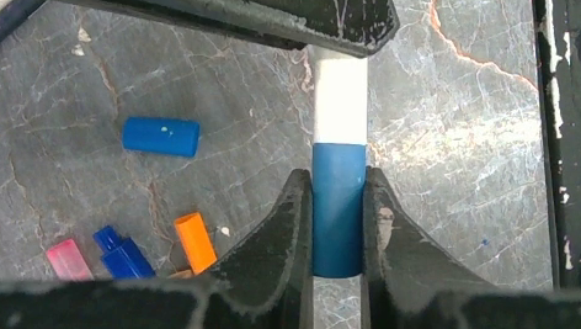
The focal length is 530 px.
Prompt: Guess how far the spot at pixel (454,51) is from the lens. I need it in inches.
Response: 9.5

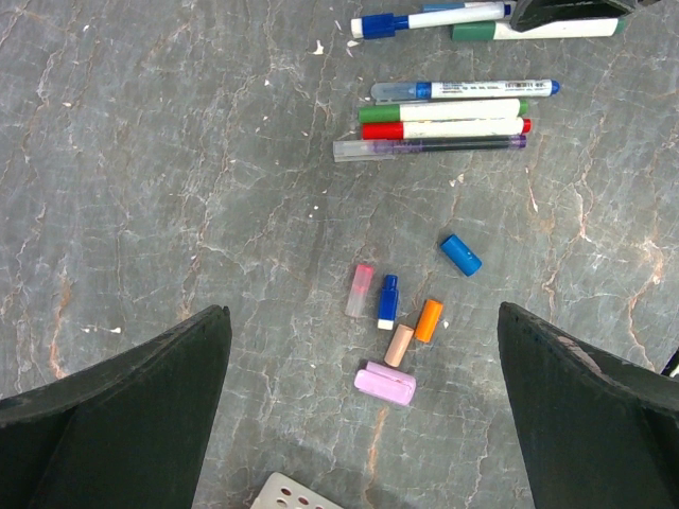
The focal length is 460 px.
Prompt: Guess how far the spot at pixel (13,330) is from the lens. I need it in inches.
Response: 14.8

